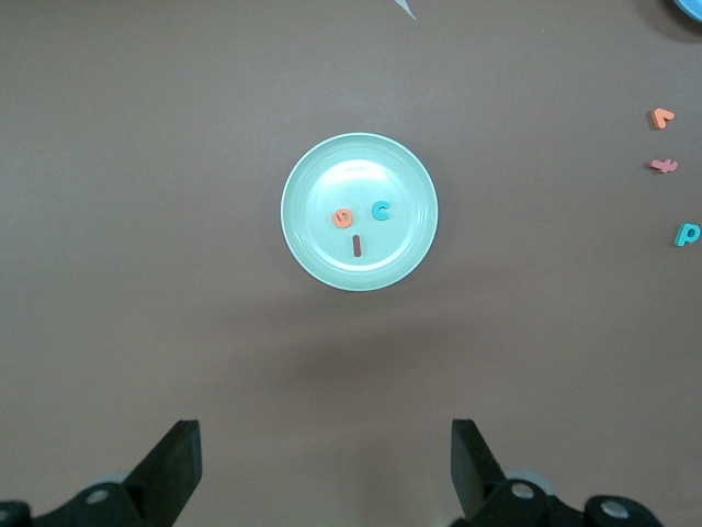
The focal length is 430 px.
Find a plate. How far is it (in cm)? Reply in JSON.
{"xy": [359, 208], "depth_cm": 55.1}
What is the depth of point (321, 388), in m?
0.60
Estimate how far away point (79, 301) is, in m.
0.57
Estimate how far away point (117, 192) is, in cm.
55.1
